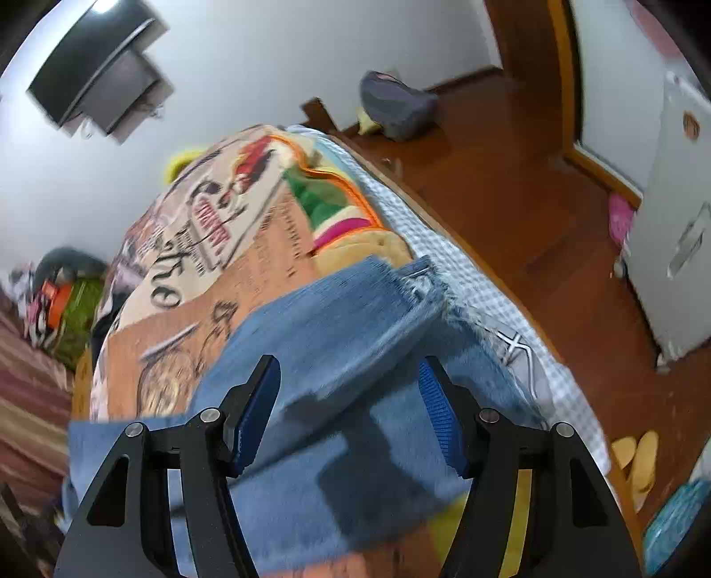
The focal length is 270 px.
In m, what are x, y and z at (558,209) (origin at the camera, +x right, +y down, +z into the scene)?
(0.748, -0.303, 0.722)

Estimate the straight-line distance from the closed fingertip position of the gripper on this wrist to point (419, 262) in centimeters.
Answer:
10.4

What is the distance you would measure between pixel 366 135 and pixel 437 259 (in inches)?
55.14

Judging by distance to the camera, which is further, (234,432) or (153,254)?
(153,254)

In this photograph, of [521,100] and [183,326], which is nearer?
[183,326]

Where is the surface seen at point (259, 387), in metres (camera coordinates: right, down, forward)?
(-0.030, 0.031, 0.087)

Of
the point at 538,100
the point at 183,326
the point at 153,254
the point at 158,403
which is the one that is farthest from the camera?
the point at 538,100

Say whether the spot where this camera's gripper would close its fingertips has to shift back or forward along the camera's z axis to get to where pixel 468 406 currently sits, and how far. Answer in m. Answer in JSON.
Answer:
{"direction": "back", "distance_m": 0.053}

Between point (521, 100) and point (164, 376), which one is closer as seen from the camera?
point (164, 376)

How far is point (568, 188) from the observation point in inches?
28.89

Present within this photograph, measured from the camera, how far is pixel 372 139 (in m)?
1.36

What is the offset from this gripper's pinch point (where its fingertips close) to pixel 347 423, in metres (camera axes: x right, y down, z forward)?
(-0.001, 0.038, 0.019)

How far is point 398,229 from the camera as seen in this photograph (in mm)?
374

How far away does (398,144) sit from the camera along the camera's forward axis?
1.25 metres

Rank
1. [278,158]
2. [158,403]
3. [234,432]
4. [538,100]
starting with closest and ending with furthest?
[234,432], [158,403], [278,158], [538,100]

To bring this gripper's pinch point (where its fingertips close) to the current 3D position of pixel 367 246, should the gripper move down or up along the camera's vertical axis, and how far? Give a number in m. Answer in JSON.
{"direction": "up", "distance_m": 0.079}

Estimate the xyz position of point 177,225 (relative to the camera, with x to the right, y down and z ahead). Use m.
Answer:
(-0.407, -0.168, 0.556)

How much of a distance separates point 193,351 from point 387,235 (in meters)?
0.28

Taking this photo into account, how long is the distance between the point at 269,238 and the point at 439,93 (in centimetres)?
182.2

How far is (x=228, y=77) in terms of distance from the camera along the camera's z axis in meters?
0.96

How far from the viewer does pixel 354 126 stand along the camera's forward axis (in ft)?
4.70

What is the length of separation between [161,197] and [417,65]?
161.6cm

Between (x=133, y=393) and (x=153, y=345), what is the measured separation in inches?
3.27

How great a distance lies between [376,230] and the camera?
25.0 cm

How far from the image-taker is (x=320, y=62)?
1070 millimetres

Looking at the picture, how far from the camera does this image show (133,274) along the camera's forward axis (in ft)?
2.00

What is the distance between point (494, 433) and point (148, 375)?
421mm
